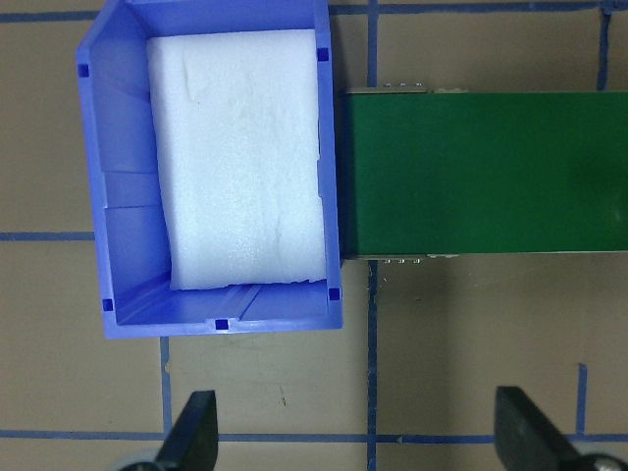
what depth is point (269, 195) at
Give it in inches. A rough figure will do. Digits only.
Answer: 19
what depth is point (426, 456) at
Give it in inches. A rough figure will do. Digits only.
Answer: 21
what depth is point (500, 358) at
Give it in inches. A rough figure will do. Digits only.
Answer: 20
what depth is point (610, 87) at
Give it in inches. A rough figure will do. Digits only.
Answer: 19
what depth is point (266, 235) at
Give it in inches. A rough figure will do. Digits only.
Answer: 19
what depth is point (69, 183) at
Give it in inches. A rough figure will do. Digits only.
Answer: 20
